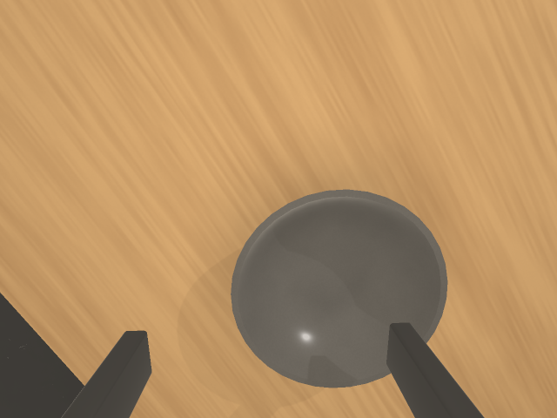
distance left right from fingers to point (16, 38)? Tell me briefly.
Should be 0.116 m to the left.

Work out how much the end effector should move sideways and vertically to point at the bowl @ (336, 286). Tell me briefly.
Roughly 0.036 m to the right and 0.006 m up.

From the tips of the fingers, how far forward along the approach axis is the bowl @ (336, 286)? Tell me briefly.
It's 0.039 m.

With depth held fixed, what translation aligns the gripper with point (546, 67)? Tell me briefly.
Correction is 0.132 m to the right and 0.116 m up.

